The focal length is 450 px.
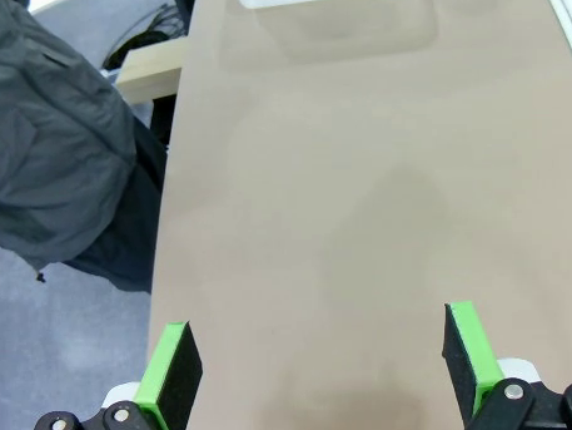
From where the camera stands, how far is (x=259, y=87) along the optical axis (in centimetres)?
64.0

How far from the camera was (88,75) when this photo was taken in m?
0.688

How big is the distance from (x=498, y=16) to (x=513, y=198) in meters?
0.300

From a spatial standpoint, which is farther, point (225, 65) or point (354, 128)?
point (225, 65)

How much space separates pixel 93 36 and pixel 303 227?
2.269 metres

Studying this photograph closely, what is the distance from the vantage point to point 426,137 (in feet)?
1.804

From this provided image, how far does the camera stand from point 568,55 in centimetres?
53.9

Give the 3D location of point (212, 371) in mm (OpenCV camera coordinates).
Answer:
(-88, 184, 510)

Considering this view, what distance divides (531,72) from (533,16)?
0.114m

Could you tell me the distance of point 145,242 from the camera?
84.8cm

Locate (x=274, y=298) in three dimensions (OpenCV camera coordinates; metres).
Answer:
(-0.014, 0.098, 0.524)

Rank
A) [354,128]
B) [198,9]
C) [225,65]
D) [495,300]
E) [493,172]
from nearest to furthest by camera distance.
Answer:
[495,300]
[493,172]
[354,128]
[225,65]
[198,9]

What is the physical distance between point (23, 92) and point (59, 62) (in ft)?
0.317

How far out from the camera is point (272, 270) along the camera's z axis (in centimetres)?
53.7

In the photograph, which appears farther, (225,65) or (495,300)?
(225,65)

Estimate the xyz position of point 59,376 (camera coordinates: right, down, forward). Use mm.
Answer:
(-905, 644, 1579)

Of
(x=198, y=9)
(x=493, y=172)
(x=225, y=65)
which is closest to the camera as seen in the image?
(x=493, y=172)

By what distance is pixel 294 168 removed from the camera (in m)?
0.579

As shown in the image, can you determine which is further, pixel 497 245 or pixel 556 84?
pixel 556 84

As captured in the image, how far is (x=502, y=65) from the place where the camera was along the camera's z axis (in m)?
0.559

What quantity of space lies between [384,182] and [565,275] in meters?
0.244

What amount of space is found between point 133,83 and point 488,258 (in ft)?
5.117

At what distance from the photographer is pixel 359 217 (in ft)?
1.752
